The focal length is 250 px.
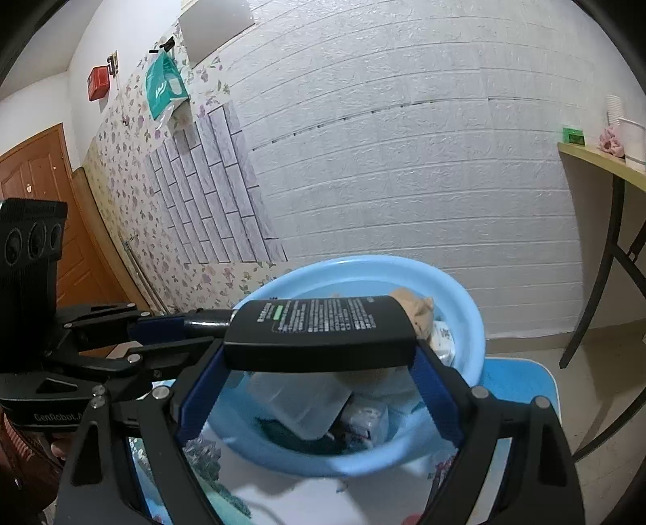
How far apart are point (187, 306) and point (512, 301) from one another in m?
1.658

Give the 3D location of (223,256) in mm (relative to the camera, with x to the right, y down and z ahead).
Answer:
(-408, -66, 991)

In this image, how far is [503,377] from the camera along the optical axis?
7.50 inches

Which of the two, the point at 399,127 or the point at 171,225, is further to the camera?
the point at 171,225

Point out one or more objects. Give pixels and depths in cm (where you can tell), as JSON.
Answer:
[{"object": "clear plastic box", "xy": [299, 400]}, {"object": "tan soft toy", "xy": [416, 311]}, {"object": "basin", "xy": [468, 315], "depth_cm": 16.8}, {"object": "brown door", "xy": [36, 182]}]

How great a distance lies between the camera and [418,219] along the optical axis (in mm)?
615

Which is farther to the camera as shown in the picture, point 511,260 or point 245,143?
point 245,143

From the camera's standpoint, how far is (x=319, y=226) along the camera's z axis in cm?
74.4

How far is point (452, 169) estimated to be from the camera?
507 mm

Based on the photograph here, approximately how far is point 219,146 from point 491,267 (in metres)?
0.934

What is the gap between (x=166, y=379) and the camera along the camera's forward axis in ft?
0.281

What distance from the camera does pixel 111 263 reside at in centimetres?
146.9

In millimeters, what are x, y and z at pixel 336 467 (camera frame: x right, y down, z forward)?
(8, 102, 100)

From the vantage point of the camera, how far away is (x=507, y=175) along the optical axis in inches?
17.67

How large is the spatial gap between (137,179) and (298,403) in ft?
4.467

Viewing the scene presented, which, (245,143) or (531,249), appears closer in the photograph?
(531,249)

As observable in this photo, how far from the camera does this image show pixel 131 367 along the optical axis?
0.075m

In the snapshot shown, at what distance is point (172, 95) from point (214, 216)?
50.4cm
